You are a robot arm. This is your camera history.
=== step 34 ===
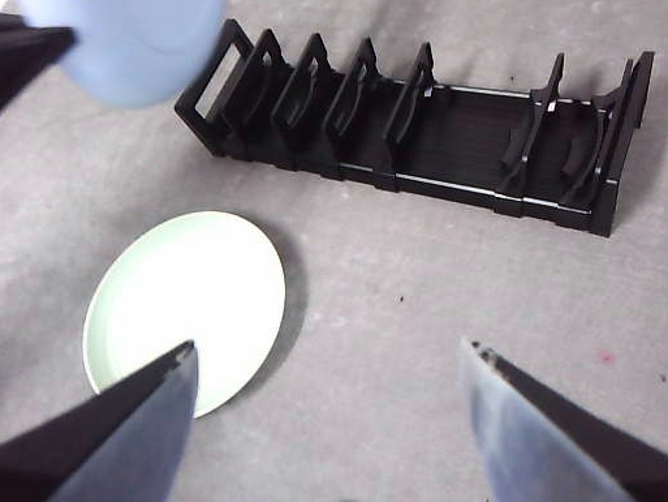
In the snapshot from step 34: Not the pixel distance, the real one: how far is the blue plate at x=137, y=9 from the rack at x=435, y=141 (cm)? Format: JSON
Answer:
{"result_cm": 27.7}
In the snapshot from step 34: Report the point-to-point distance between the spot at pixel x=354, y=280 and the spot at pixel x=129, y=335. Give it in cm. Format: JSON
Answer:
{"result_cm": 22.3}
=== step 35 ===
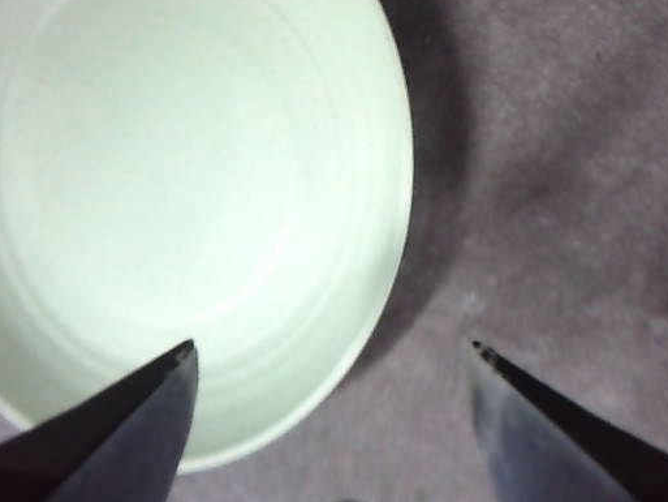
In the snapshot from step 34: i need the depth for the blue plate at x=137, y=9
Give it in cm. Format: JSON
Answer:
{"result_cm": 36.7}
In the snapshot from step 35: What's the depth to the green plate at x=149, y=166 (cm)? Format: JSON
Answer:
{"result_cm": 21.2}
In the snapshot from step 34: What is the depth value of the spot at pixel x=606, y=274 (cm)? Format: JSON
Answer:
{"result_cm": 44.3}
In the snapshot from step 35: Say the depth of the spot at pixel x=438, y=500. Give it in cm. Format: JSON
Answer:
{"result_cm": 19.2}
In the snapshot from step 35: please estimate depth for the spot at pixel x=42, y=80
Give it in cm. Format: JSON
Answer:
{"result_cm": 22.2}
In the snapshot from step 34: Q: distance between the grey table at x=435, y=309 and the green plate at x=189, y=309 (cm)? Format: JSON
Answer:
{"result_cm": 23.0}
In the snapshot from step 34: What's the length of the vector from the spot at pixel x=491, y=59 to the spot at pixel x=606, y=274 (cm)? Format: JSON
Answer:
{"result_cm": 24.1}
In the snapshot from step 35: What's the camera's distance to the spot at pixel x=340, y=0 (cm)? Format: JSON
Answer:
{"result_cm": 16.7}
